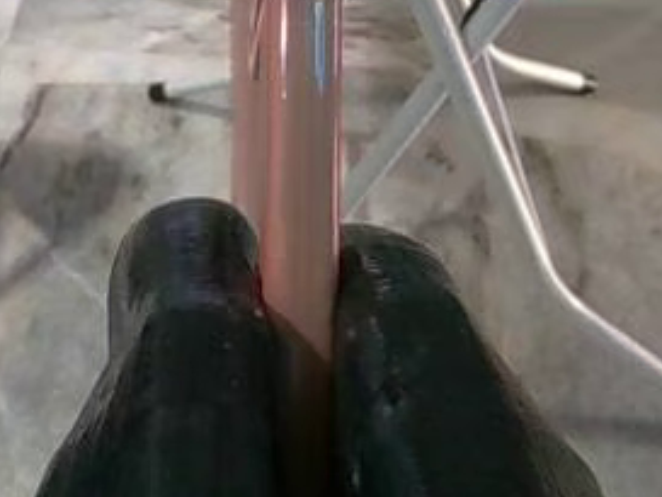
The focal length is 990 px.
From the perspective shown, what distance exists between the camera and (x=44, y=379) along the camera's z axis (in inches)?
38.31

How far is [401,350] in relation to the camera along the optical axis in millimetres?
71

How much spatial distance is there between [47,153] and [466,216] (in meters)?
0.523

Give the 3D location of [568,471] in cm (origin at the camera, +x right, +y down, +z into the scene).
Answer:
(1.5, 1.4, 6.7)

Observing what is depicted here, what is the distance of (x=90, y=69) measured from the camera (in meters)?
1.342

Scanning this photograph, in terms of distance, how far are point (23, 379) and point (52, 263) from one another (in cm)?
16.2

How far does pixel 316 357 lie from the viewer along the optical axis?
80 millimetres

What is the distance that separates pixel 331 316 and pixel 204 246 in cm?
1.2

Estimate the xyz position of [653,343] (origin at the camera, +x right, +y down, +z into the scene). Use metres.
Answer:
(0.330, 0.096, 1.071)

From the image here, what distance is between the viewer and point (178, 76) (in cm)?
134.0

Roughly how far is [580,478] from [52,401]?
0.944 metres

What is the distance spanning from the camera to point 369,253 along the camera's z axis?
0.269ft

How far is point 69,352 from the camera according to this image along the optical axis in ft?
3.281

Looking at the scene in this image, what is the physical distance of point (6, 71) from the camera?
1327 millimetres

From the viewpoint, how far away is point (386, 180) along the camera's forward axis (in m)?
1.217

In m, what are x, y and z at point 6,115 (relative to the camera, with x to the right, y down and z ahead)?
(-0.430, -0.177, 1.259)
